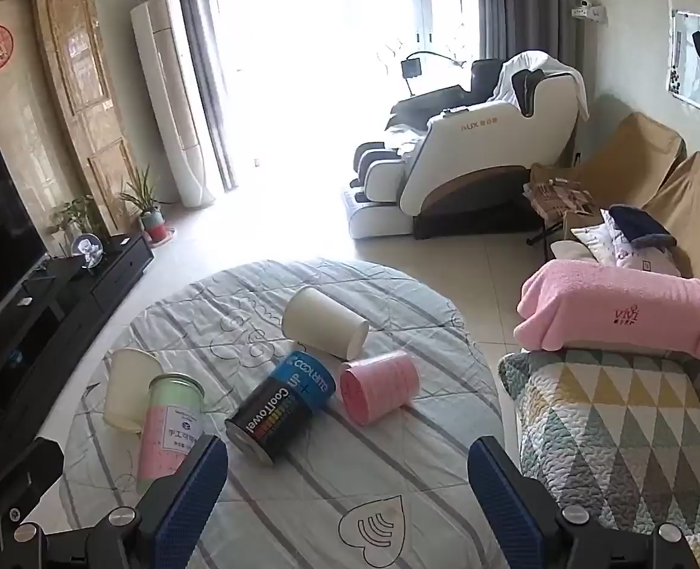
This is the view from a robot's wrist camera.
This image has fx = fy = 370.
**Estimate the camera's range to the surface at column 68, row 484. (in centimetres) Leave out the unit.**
31.2

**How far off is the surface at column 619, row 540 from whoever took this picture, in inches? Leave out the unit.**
2.1

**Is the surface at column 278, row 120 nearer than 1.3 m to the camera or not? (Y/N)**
N.

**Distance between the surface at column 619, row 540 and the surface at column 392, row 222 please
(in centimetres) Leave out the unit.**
196.0

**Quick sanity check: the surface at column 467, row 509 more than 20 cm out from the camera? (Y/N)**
Y.

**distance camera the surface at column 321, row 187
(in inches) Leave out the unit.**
105.1

